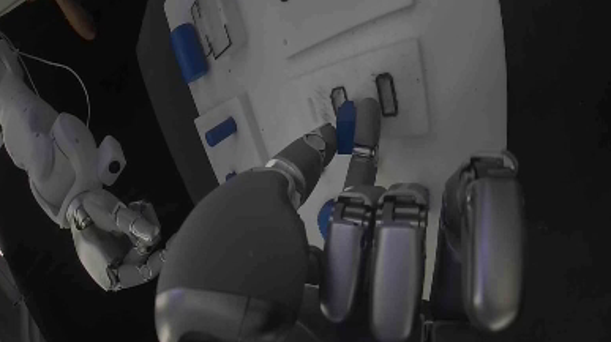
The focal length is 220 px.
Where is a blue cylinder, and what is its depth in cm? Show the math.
Pixel: (185, 41)
Opposite edges: (179, 25), (197, 78)
Apparent size = sqrt((197 - 179)^2 + (78 - 25)^2) = 56 px
Real size ≈ 6.0 cm
Distance from the camera = focal length * real size / apparent size = 220 * 6.0 / 56 = 23.6 cm
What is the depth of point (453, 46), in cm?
10.3
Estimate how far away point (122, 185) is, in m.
0.819
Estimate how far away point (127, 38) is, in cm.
76.5
